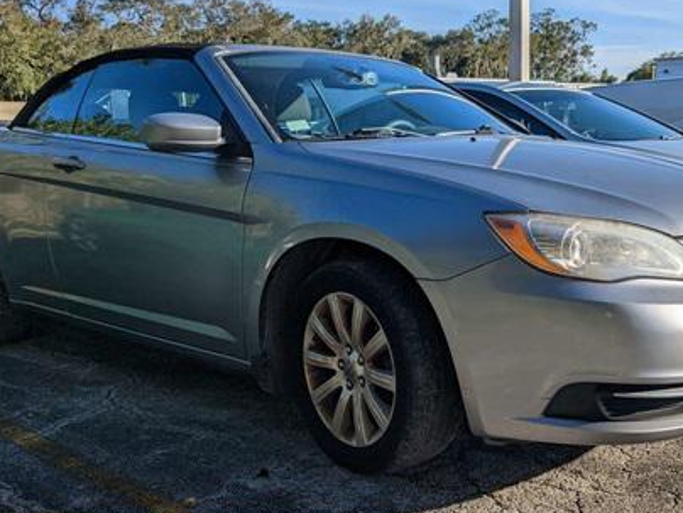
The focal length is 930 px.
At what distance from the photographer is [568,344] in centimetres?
273

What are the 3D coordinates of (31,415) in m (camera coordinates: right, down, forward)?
(-1.37, 0.71, 4.25)

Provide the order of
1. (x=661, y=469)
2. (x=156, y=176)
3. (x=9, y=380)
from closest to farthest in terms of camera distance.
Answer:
1. (x=661, y=469)
2. (x=156, y=176)
3. (x=9, y=380)

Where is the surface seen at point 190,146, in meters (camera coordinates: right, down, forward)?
(-0.59, -0.43, 3.67)

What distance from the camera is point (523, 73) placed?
15.6 meters

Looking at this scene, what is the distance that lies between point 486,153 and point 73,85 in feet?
8.28

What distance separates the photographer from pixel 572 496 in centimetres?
316

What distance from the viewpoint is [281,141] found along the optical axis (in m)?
3.68

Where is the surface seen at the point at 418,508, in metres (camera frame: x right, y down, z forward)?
(0.26, 0.85, 3.11)

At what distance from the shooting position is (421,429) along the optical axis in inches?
120

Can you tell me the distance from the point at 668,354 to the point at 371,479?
1194 millimetres

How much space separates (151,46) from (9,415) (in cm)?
183

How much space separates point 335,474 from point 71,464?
1033 millimetres

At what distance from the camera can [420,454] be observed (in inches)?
123

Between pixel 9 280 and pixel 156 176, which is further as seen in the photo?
pixel 9 280

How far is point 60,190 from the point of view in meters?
4.60

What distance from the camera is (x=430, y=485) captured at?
329cm

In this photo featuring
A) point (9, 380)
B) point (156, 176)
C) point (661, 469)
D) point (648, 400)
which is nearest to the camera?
point (648, 400)

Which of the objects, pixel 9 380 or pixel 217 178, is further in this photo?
pixel 9 380

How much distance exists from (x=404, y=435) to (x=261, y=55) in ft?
6.60

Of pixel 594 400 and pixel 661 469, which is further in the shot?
pixel 661 469

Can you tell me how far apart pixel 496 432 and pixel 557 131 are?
4.43 m

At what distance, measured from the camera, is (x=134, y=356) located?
5.17 metres
